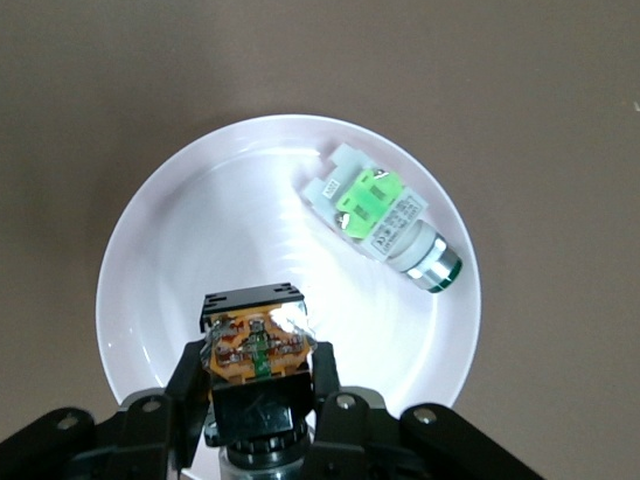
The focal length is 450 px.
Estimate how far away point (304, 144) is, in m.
0.225
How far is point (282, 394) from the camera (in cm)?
13.9
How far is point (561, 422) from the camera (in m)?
0.251
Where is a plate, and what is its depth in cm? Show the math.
Position in the image: (220, 222)
Edge pixels: (105, 252), (477, 271)
Apparent size = sqrt((477 - 105)^2 + (271 - 252)^2) = 372 px
True size ≈ 17.9 cm
Distance = focal length * true size / apparent size = 450 * 17.9 / 372 = 21.7 cm
